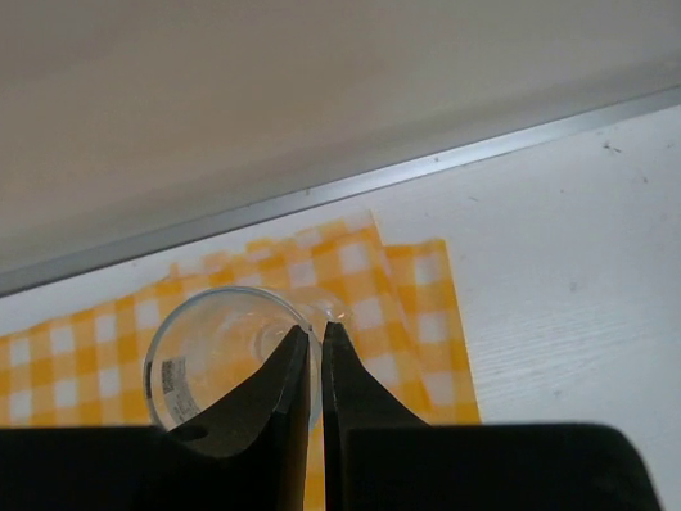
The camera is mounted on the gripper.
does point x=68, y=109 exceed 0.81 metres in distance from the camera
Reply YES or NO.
NO
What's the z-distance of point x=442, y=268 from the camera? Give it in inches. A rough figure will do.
Around 18 inches
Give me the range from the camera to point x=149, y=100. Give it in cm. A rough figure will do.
Around 35 centimetres
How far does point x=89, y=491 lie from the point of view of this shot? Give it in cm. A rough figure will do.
Around 3 centimetres
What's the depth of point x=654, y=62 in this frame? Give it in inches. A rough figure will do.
Around 18 inches
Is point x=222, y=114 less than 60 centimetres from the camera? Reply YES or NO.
YES
